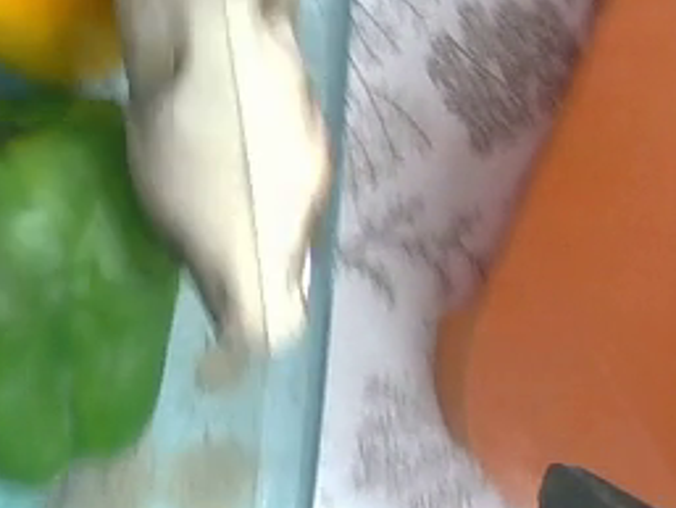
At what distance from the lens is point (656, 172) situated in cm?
30.7

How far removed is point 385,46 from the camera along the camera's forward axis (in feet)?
1.12

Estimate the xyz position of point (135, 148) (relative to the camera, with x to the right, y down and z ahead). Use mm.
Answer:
(-40, -21, 204)

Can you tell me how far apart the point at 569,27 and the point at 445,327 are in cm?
11.5

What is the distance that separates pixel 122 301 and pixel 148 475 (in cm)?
11.1

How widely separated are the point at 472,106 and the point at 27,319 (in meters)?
0.20

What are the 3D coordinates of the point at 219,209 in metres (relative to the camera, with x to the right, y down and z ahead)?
(-0.023, -0.008, 0.199)

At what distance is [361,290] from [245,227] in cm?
15.4

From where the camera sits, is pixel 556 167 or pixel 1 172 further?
pixel 556 167

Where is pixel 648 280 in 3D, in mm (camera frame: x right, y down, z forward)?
(85, 8, 292)

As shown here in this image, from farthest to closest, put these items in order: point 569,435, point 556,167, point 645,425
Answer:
point 556,167 → point 569,435 → point 645,425

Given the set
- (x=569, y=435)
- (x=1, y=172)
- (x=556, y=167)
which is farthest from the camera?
(x=556, y=167)

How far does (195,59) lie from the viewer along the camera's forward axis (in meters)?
0.19

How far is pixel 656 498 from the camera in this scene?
0.875 ft

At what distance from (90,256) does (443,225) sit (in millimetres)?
173

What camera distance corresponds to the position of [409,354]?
36.5cm

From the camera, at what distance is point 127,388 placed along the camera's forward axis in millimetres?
236

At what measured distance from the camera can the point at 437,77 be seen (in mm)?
354

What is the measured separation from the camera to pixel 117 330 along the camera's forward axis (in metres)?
0.22

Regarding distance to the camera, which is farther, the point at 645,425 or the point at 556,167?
the point at 556,167

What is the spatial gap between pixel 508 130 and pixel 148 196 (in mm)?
198

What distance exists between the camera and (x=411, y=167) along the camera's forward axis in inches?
13.94
